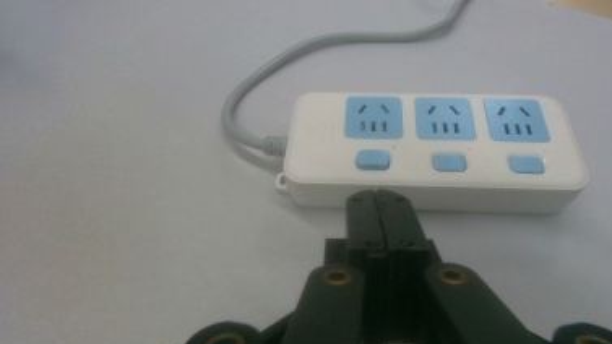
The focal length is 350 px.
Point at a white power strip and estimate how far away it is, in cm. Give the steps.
Position in the image: (474, 151)
Edges: (288, 150), (580, 155)
Apparent size = √((580 - 288)² + (155 - 150)²) = 292 px
Actual size ≈ 16.3 cm
Distance from the camera = focal length · actual size / apparent size = 350 · 16.3 / 292 = 19.5 cm
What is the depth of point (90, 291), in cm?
19.3
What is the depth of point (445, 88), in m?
0.268
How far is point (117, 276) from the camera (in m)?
0.197
